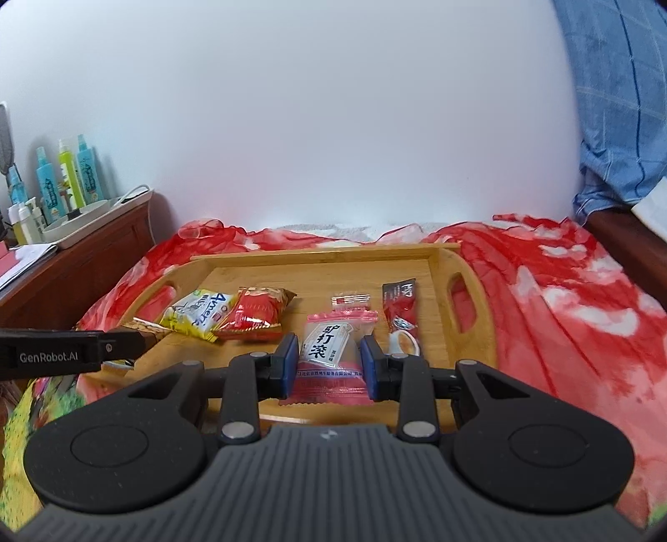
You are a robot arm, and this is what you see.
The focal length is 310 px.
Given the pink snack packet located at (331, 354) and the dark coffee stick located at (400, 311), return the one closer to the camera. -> Pretty sure it's the pink snack packet.
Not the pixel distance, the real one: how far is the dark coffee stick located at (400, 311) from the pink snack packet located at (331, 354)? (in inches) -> 5.6 in or so.
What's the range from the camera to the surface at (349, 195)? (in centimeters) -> The camera is 61.2 cm from the surface at (349, 195).
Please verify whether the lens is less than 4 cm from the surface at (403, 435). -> No.
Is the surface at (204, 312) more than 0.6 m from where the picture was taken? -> No.
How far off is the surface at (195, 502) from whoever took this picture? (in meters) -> Roughly 0.035 m from the viewpoint.
